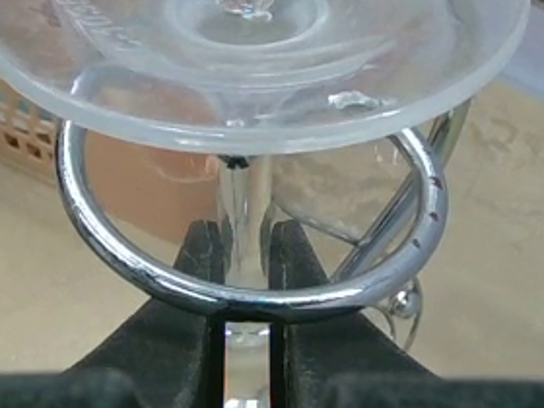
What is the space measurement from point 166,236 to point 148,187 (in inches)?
1.69

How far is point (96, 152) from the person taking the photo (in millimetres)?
488

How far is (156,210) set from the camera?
1.632ft

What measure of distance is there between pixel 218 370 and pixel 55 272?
441mm

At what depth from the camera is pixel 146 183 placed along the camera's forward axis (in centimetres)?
48.2

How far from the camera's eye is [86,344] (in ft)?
1.514

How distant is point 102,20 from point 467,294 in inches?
16.80

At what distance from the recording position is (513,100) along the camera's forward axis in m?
0.617

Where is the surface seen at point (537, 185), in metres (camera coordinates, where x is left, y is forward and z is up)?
(-0.191, 0.553, 0.014)

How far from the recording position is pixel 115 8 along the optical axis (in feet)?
0.318

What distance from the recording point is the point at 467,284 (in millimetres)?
494

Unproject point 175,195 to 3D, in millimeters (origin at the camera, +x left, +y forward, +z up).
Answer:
(60, 477, 6)

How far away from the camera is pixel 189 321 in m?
0.094

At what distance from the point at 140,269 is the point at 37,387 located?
0.061 metres

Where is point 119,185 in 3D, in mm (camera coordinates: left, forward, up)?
(100, 500, 13)

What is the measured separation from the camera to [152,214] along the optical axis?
0.503 metres

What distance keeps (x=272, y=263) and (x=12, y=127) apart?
0.454 meters

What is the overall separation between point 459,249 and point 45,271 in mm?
273
